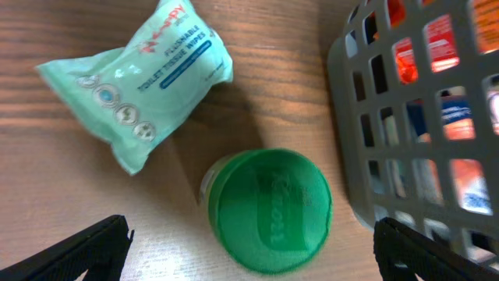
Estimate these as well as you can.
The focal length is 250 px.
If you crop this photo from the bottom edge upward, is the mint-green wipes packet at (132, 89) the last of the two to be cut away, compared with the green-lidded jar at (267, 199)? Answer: yes
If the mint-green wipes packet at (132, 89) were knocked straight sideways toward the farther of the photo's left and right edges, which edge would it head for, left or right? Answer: right
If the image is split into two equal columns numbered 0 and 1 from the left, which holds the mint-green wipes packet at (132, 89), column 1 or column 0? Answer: column 0
